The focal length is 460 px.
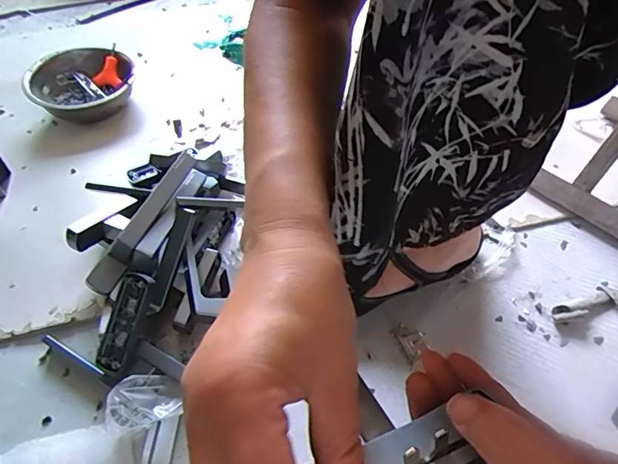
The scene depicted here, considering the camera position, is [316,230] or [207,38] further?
[207,38]

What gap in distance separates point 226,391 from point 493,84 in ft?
0.662

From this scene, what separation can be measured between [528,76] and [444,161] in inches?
3.32

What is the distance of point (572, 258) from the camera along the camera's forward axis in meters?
0.558

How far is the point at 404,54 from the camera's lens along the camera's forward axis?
0.665ft

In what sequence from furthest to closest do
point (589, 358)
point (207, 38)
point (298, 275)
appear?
1. point (207, 38)
2. point (589, 358)
3. point (298, 275)

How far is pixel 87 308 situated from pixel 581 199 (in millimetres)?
621

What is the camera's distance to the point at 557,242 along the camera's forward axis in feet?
1.887

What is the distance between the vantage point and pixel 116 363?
46.8 centimetres

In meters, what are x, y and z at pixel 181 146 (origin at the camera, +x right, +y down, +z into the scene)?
(-0.206, -0.139, 0.751)

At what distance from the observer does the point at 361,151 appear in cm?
23.4

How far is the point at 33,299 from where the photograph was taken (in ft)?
1.851

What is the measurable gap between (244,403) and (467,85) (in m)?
0.199

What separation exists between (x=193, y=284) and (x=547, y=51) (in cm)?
40.1

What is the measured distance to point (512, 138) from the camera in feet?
0.892

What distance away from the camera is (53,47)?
40.48 inches

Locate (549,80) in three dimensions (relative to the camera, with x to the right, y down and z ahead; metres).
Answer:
(0.121, -0.076, 0.233)

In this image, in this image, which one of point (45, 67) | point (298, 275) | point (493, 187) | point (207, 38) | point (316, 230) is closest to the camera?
point (298, 275)

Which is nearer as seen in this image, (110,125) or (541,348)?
(541,348)

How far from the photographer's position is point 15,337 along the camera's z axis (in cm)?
53.1

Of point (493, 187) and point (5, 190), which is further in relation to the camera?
point (5, 190)

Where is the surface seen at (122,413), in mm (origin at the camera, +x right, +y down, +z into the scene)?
(-167, 162, 415)

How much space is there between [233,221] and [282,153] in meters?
0.395
